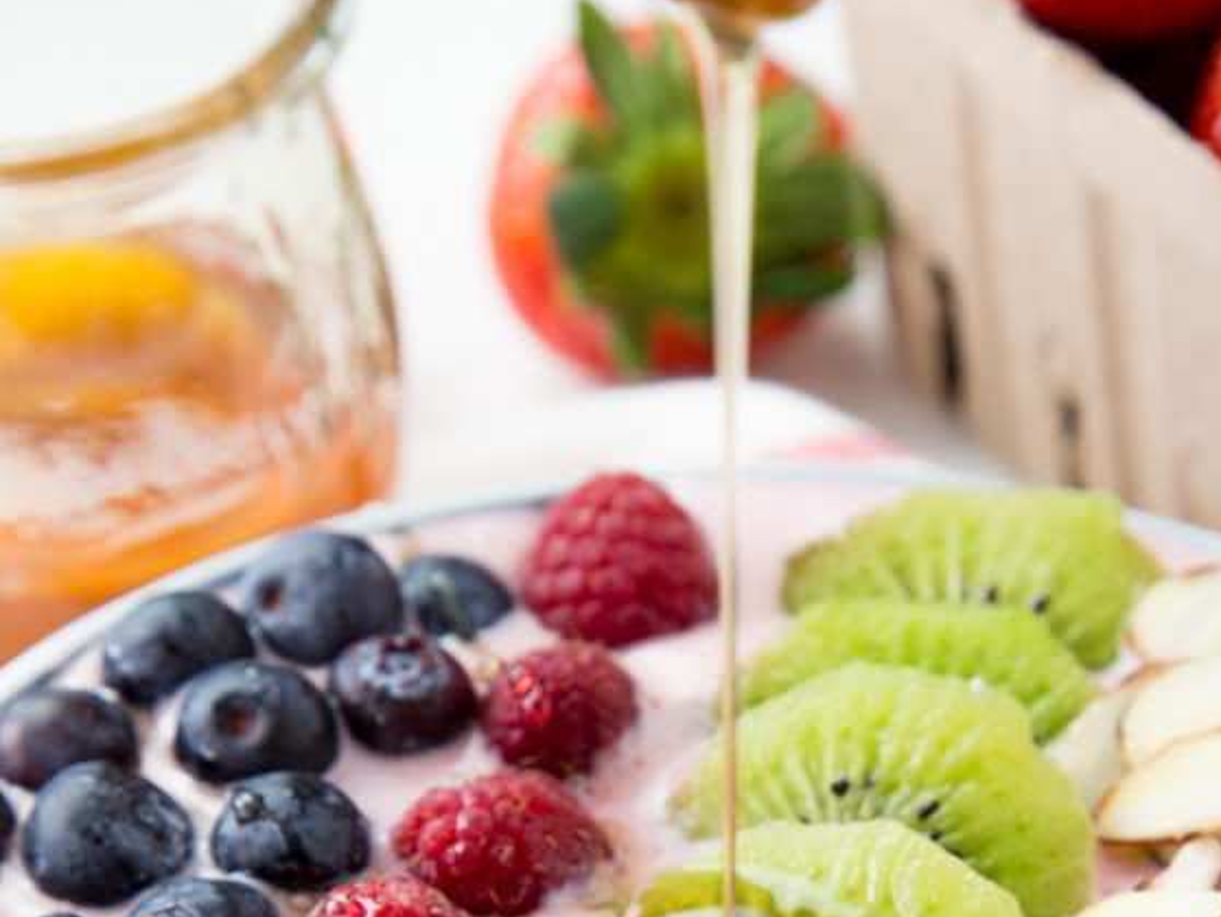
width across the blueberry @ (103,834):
1.5 centimetres.
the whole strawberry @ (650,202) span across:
4.4 centimetres.
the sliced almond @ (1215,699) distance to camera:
35.8 centimetres.
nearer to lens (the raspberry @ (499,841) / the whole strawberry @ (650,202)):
The raspberry.
